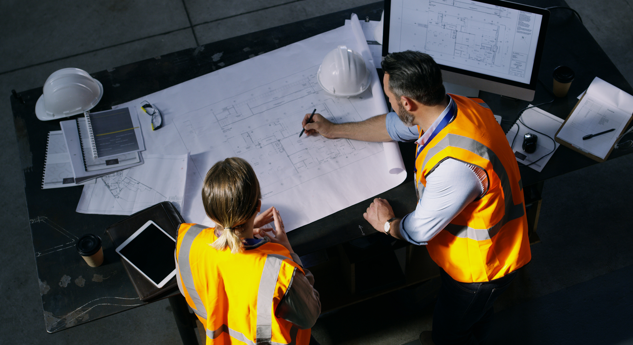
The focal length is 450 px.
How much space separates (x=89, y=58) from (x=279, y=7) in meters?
1.70

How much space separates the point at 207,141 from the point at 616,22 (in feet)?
12.3

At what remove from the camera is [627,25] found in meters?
3.83

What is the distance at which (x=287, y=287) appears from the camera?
1342mm

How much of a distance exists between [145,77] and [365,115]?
1135 millimetres

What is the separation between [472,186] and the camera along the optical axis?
1.46m

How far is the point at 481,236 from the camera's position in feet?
5.26

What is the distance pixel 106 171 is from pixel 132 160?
12 cm

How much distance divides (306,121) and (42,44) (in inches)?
122

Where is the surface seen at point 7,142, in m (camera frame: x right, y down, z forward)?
(-2.40, -0.23, 3.47)

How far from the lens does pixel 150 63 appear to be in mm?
2326

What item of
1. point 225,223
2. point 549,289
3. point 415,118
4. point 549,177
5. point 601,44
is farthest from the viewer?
point 601,44

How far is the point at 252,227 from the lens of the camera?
1.47m

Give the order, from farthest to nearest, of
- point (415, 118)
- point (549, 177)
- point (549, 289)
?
1. point (549, 289)
2. point (549, 177)
3. point (415, 118)

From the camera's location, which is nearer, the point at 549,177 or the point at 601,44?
the point at 549,177

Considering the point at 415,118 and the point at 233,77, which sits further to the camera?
the point at 233,77

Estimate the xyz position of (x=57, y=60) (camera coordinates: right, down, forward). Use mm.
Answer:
(-2204, -956, 3809)

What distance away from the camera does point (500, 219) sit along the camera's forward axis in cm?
159

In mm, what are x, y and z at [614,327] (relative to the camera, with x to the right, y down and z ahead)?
(1716, 894, 2574)

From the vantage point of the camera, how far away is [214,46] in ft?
7.80

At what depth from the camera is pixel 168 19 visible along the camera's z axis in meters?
4.02

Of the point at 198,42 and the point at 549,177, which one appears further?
the point at 198,42

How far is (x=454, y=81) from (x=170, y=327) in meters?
2.14
